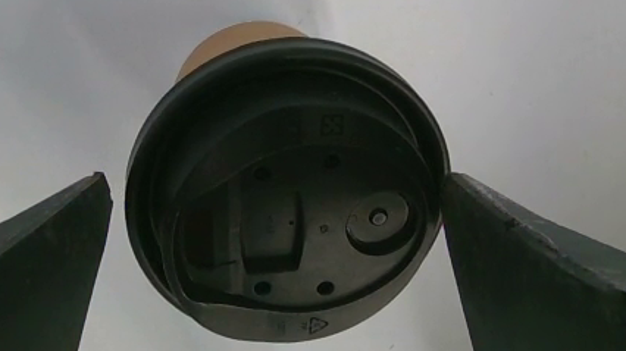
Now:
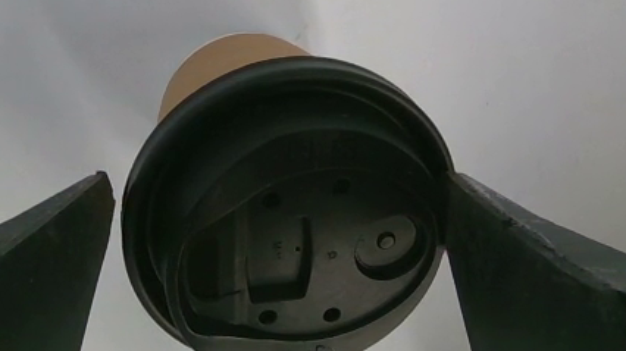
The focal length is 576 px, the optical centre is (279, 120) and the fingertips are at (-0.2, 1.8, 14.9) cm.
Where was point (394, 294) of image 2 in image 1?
[387, 270]
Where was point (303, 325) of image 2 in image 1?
[297, 297]
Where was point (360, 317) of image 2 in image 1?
[354, 292]
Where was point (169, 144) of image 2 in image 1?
[168, 119]
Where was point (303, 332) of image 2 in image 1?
[297, 304]
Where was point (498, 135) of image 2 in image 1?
[505, 129]
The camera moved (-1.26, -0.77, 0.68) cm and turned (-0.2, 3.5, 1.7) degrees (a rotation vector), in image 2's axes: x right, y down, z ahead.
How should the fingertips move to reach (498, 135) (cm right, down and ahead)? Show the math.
In image 1: (505, 129)
Lens distortion: small
Without the rotation = (505, 129) rotated by (0.2, -3.5, -1.7) degrees = (465, 121)
Disparity in x = 465 - 498 = -33 px
Pixels from centre = 465 - 279 = 186 px
Depth = (focal length * move right - pixels from centre * move ahead) / disparity = (576 * (-1.26) - 186 * 0.68) / (-33) = (-725.76 - 126.48) / (-33) = -852.24 / (-33) = 25.8 cm
Right of the camera = (x - centre x) * depth / focal length = (498 - 279) * 25.8 / 576 = 9.8 cm
Down from the camera = (y - centre y) * depth / focal length = (135 - 120) * 25.8 / 576 = 0.7 cm
From the fingertips = (right, down, depth) - fingertips = (9.8, 0.7, 25.8) - (-0.2, 1.8, 14.9) = (10.0, -1.1, 10.9) cm
Between the fingers? no
